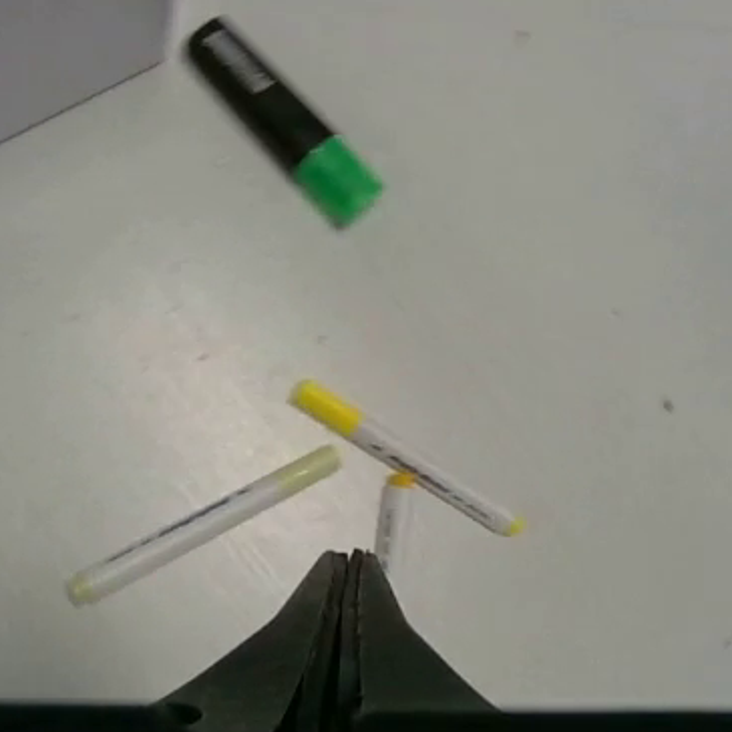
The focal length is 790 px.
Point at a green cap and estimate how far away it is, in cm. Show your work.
Position in the image: (334, 179)
Edges: (310, 152), (365, 211)
Size in the image = √((365 - 310)² + (211 - 152)²) = 81 px
Real size ≈ 3.5 cm
Depth = focal length × real size / size in the image = 790 × 3.5 / 81 = 34.1 cm
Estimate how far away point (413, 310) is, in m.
0.373
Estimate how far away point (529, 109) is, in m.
0.405
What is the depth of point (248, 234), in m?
0.352
